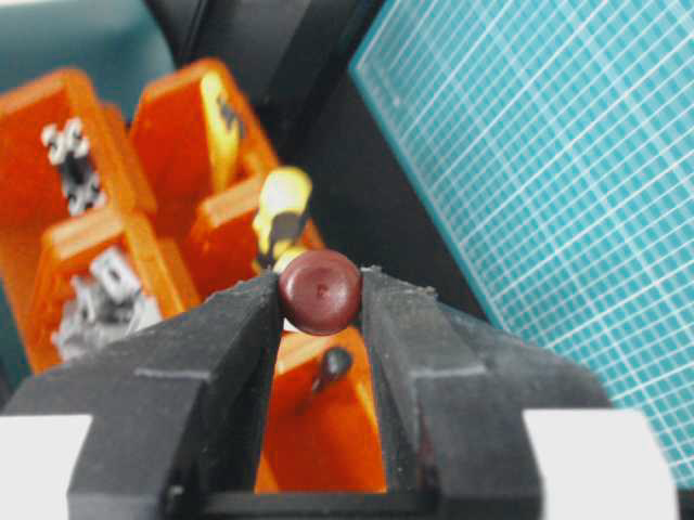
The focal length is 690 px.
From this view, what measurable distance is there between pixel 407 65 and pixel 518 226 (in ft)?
0.53

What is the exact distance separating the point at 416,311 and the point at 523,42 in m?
0.39

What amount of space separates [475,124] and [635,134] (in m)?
0.13

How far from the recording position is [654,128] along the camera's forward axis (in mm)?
390

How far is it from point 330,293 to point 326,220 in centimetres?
54.1

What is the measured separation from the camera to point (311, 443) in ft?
1.79

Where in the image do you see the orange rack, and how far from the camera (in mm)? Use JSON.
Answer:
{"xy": [185, 141], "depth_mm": 530}

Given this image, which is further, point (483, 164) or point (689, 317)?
point (483, 164)

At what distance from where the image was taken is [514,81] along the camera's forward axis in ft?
1.52

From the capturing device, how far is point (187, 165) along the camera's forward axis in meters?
0.56

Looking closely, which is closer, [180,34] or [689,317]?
[689,317]

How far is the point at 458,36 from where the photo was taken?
49.7 centimetres

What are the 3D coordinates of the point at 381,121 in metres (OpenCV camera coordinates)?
(0.040, -0.114, 0.588)

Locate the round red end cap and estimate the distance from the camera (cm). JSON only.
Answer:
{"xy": [319, 293], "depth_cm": 15.1}

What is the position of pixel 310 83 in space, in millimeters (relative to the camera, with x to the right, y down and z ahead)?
(-21, -154, 619)

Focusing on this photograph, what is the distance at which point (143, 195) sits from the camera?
16.96 inches

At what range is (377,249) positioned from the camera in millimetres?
633

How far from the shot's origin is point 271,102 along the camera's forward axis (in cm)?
67.4
